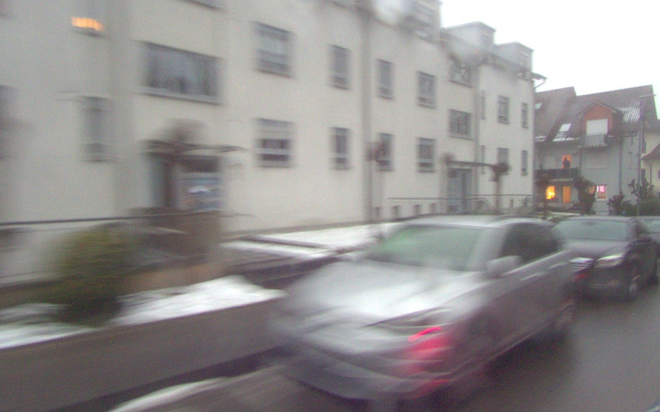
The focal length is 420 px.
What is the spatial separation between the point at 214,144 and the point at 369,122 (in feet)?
21.0

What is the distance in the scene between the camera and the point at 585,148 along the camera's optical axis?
128ft

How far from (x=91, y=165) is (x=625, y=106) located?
44.3 metres

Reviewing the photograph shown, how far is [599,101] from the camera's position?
38139mm

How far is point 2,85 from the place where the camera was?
8380mm

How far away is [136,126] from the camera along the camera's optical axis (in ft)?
33.4

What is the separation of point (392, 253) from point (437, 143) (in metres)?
15.6

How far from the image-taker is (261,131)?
502 inches

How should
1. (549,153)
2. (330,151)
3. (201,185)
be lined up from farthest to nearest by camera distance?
1. (549,153)
2. (330,151)
3. (201,185)

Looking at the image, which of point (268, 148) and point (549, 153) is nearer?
point (268, 148)

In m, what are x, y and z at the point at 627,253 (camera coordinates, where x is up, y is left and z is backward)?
(-0.80, -5.10, -7.49)

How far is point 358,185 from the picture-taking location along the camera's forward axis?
15.7 m

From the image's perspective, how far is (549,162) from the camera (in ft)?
135

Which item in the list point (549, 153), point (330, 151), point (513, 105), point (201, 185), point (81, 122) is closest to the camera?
point (81, 122)

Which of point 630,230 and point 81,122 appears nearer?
point 630,230

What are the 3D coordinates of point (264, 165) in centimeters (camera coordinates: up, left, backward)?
(118, 200, -1276)

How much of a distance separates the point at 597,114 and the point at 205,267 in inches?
1628

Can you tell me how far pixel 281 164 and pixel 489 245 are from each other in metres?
9.71

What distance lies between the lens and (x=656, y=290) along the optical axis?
8.40 m

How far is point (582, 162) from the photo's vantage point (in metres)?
39.2

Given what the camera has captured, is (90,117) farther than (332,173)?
No

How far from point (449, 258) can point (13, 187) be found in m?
8.65

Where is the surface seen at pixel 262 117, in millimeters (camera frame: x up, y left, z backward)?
(2586, 2055, -12728)
